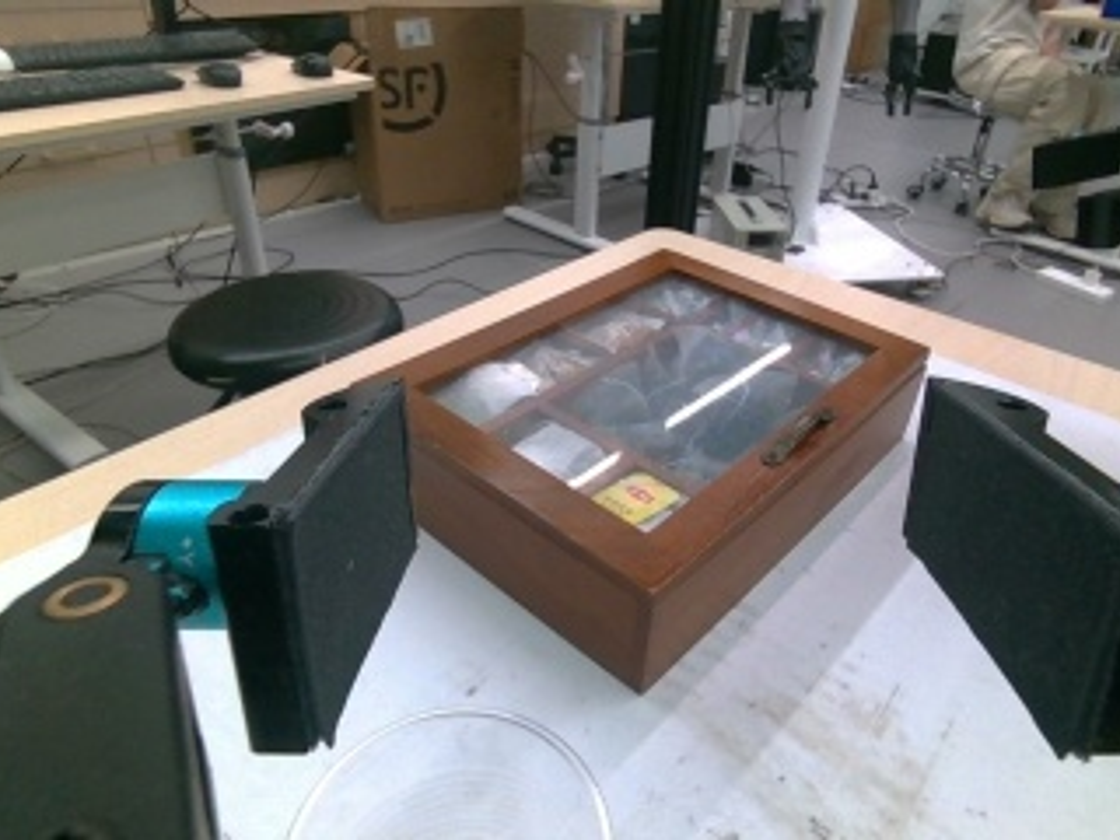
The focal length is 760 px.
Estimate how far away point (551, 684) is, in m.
0.305
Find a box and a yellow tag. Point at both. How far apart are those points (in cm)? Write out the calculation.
Box: at (439, 120), depth ~ 252.0 cm
Yellow tag: at (638, 498), depth ~ 32.5 cm
Offset in the image plane ~ 115.0 cm
Depth offset = 252.0 - 32.5 = 219.5 cm
Total distance = sqrt(offset in the image plane**2 + depth offset**2) = sqrt(115.0**2 + 219.5**2) = 247.8 cm
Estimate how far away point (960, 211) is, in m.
2.962
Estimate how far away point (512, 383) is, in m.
0.394
